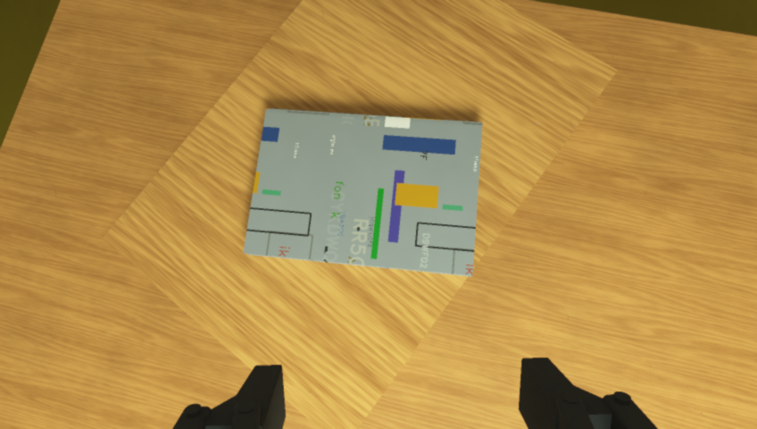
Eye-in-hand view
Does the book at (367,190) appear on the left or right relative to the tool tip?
left
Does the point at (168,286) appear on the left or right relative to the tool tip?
left
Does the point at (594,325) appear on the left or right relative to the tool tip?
right
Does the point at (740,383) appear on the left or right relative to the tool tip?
right
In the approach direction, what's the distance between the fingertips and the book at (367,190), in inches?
8.3
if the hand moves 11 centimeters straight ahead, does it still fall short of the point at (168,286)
Yes.
